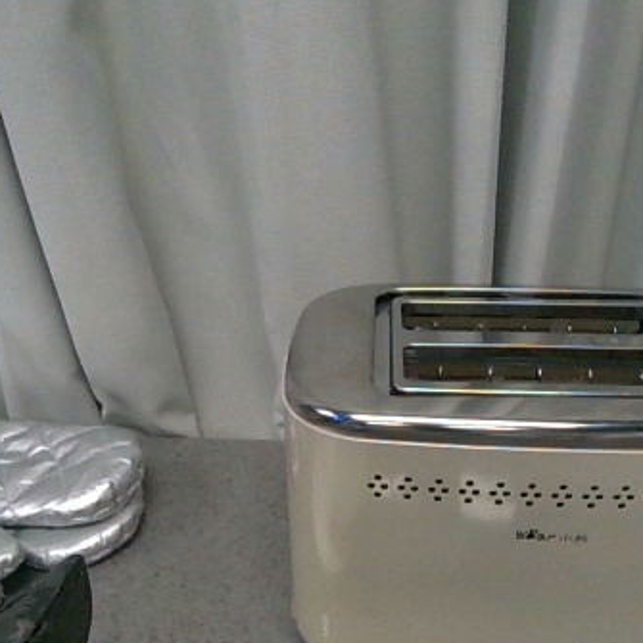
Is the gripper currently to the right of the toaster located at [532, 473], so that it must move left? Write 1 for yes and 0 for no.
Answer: 0
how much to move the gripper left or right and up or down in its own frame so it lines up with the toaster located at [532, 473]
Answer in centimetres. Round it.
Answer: right 8, down 12
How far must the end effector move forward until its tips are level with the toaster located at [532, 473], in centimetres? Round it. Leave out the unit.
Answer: 19
